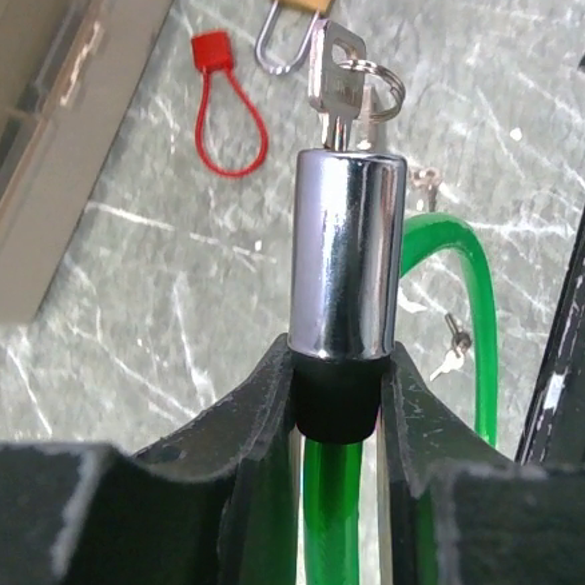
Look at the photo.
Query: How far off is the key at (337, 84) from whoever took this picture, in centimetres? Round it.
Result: About 11 cm
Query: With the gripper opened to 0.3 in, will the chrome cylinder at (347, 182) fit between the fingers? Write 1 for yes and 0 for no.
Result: 0
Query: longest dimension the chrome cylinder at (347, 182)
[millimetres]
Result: About 39 mm
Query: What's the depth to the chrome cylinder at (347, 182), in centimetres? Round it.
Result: About 10 cm
